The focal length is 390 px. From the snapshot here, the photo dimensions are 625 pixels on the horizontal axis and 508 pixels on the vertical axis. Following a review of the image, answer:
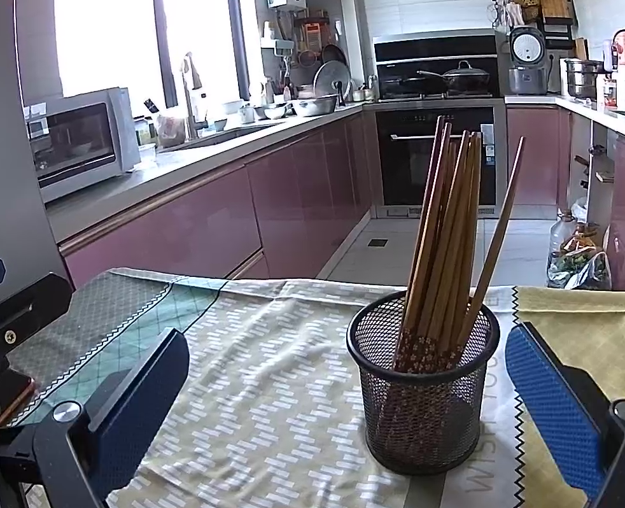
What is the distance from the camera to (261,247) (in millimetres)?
1390

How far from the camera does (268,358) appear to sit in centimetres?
36.4

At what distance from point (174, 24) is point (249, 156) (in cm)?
112.6

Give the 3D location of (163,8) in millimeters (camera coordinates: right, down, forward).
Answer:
(-797, -1226, 1607)

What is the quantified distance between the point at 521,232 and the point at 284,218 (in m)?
1.47

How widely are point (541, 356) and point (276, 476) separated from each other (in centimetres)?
21.5

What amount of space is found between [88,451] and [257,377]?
0.28 metres

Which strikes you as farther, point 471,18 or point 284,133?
point 471,18

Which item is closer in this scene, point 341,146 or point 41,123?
point 41,123

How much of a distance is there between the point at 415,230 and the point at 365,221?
354 millimetres

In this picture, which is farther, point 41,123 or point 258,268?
point 258,268

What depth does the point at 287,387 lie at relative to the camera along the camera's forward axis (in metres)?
0.33

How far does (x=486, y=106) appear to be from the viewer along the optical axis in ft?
6.74

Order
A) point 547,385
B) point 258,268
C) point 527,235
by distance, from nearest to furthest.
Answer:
point 547,385, point 258,268, point 527,235

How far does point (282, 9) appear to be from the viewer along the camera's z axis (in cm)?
232.0

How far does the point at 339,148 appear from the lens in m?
2.09

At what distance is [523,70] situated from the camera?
1974 millimetres

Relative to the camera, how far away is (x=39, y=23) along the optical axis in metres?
0.92

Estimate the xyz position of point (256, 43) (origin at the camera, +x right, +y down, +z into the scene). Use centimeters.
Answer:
(-38.2, -133.8, 223.7)

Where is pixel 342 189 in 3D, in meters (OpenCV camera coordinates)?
(0.164, -0.360, 2.160)

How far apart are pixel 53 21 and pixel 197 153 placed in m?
0.77

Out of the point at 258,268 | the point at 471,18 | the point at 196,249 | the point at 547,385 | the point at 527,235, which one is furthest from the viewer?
the point at 471,18

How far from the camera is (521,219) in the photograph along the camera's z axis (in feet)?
7.38
